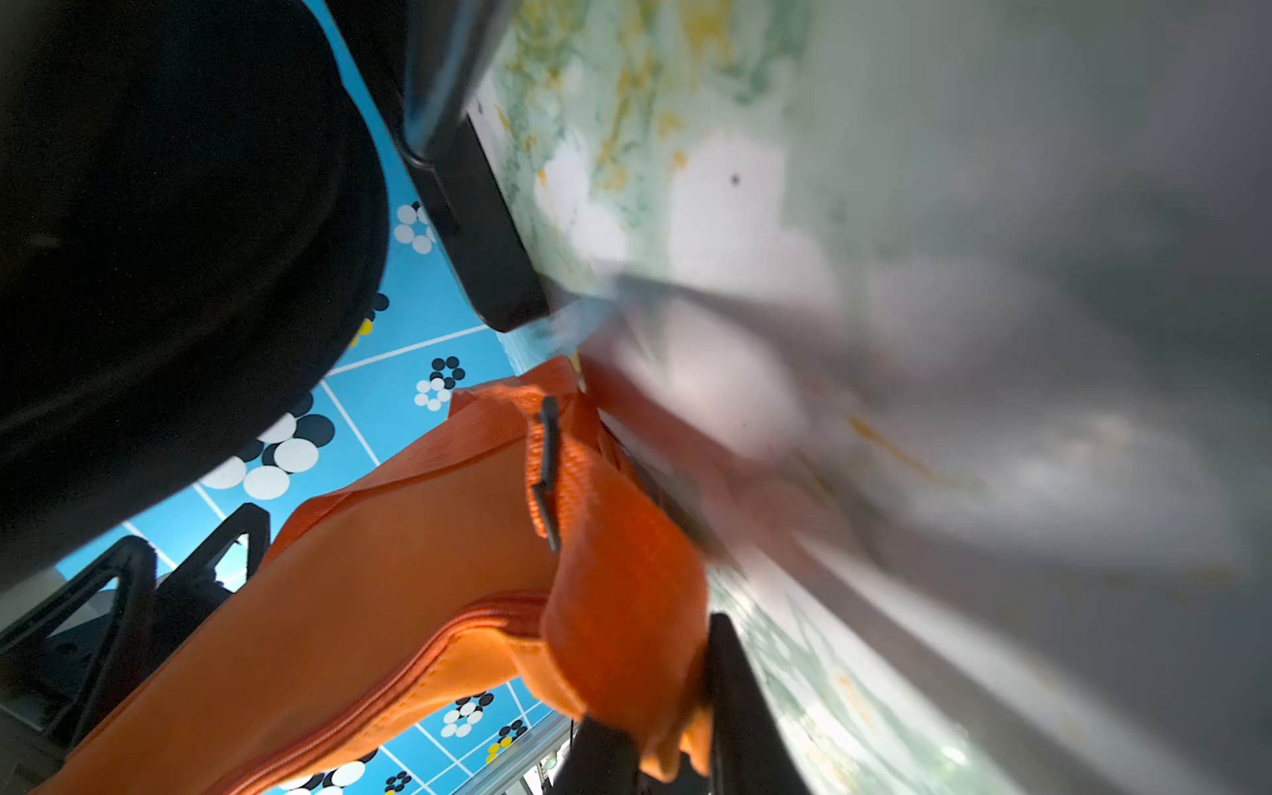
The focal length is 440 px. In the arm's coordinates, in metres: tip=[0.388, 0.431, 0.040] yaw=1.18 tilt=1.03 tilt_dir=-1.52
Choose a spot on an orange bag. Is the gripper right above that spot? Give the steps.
Orange bag: at (267, 702)
Where the gripper would land: (761, 566)
Gap right in the image ≈ -0.058 m
Gap up in the image ≈ -0.040 m
Image right, in the arm's axes = (cos(yaw), sin(yaw)) = (cos(1.18), sin(1.18)) = (0.381, 0.925)
Image up, in the arm's axes = (-sin(yaw), cos(yaw)) = (-0.925, 0.381)
Move = gap right × image right + gap up × image up = -0.058 × (0.381, 0.925) + (-0.040) × (-0.925, 0.381) = (0.015, -0.069) m
New position = tip + move = (0.388, 0.431) + (0.015, -0.069) = (0.403, 0.362) m
Length of the move = √(0.015² + (-0.069)²) = 0.071 m
Lined up (within 0.02 m)? 0.071 ≥ 0.02, so no
